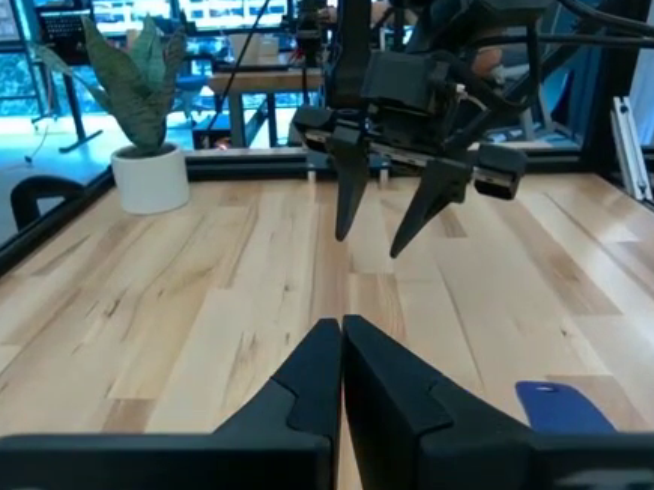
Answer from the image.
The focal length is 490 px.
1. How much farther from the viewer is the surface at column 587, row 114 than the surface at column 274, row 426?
668mm
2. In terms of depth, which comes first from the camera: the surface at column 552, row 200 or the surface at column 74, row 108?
the surface at column 552, row 200
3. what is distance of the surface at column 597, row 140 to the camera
722mm
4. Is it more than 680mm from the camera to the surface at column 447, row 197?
nope
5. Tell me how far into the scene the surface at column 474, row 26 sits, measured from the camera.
330mm
